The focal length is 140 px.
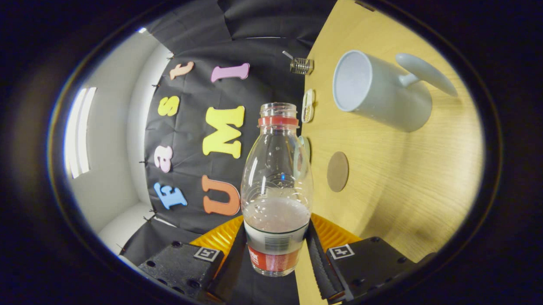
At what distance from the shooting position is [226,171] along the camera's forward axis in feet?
2.905

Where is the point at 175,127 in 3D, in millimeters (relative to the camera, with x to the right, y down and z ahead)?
(-769, -240, 940)

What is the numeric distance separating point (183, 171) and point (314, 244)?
3.665 ft

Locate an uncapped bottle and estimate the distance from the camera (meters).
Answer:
(276, 180), 0.098 meters

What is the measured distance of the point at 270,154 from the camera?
0.101m

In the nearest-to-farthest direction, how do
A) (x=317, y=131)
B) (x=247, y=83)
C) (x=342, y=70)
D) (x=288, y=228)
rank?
(x=288, y=228) < (x=342, y=70) < (x=317, y=131) < (x=247, y=83)

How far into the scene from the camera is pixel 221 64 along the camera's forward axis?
85.0 centimetres

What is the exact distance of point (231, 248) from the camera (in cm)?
7.7

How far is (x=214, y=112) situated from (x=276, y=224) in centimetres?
95.8

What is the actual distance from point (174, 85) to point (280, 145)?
4.522ft

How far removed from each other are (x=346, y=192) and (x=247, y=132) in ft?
2.254

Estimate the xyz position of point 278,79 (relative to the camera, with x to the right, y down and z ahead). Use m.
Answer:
(0.042, -0.551, 0.818)

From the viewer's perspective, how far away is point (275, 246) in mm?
93

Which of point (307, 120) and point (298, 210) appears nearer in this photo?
point (298, 210)

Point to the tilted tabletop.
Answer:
(396, 180)

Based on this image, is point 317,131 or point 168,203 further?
point 168,203

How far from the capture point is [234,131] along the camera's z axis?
86.6 cm

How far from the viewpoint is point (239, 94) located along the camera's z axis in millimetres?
850

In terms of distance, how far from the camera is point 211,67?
85.9 centimetres
